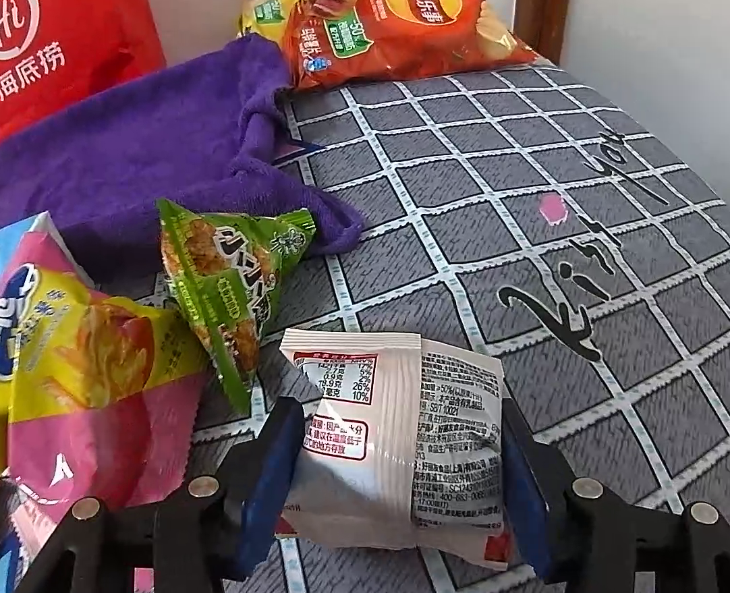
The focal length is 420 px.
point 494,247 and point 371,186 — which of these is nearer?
point 494,247

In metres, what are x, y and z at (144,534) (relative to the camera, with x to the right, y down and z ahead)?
(-0.045, 0.047, 0.064)

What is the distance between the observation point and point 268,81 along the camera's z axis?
0.729ft

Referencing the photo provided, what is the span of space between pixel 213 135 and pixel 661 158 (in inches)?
11.98

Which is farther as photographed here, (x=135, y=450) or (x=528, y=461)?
(x=135, y=450)

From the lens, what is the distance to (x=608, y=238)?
0.175 m

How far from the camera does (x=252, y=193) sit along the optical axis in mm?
168

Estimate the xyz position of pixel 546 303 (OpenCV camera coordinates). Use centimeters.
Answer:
(7.2, 0.3, 15.6)

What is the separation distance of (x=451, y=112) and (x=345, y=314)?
169 mm

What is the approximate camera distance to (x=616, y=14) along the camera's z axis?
1.066 feet

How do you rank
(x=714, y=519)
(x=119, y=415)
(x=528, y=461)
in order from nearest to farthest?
(x=714, y=519), (x=528, y=461), (x=119, y=415)

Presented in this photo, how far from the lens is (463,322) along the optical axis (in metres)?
0.154

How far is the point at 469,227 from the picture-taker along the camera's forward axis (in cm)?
18.3

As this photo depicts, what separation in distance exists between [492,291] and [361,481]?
100 mm

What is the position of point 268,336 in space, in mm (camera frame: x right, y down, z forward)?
(-38, 16, 159)

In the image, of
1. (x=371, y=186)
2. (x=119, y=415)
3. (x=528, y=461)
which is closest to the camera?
(x=528, y=461)

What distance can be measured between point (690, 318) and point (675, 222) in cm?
6.7

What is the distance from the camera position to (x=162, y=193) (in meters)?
0.223

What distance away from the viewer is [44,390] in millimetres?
88

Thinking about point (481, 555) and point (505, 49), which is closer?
point (481, 555)

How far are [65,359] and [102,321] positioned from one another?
17 mm

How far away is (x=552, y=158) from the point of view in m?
0.216

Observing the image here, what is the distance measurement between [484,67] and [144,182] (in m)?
0.266
